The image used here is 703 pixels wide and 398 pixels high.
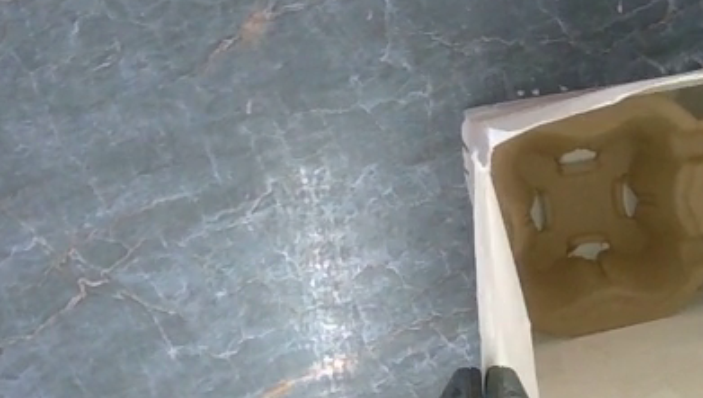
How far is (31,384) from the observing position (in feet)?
1.372

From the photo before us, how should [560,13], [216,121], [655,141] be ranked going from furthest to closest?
[216,121]
[560,13]
[655,141]

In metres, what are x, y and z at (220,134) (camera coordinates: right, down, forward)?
(-0.060, -0.030, 0.393)

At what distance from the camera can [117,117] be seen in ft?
1.306

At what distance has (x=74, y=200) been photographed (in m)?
0.405

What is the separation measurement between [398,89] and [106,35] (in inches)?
5.34

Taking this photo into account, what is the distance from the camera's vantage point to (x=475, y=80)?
37.7 cm

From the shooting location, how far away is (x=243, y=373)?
1.332ft

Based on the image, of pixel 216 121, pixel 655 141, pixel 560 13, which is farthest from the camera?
pixel 216 121

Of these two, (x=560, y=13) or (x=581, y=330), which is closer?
(x=581, y=330)

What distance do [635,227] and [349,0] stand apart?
6.65 inches

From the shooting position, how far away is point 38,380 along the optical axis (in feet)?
1.371

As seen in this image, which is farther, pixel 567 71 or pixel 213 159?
pixel 213 159

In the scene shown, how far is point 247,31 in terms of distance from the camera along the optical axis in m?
0.387

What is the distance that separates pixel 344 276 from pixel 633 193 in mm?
149

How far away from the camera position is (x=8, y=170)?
16.02 inches

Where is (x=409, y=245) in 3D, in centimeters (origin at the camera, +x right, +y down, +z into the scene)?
(2.9, 2.3, 38.9)

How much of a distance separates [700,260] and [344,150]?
17.5 cm

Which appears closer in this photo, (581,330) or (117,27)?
(581,330)

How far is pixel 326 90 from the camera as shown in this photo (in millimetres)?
385

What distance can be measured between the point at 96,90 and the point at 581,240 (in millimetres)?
236

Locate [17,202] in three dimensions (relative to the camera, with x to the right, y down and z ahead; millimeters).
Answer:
(-157, 3, 408)

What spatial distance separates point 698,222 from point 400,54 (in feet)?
0.526
